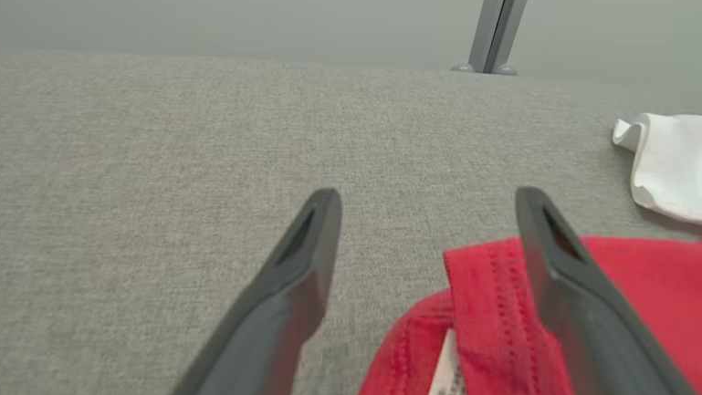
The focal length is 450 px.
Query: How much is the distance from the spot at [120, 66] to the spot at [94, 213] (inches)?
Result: I get 5.7 in.
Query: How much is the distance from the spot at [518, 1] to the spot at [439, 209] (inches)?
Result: I get 18.2 in.
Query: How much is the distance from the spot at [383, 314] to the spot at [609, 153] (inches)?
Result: I get 6.9 in.
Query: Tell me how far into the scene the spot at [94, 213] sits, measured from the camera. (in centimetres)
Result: That's 19.2 cm.
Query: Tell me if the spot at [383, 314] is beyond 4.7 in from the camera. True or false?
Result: True
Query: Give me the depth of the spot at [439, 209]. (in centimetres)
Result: It's about 20.0 cm away.
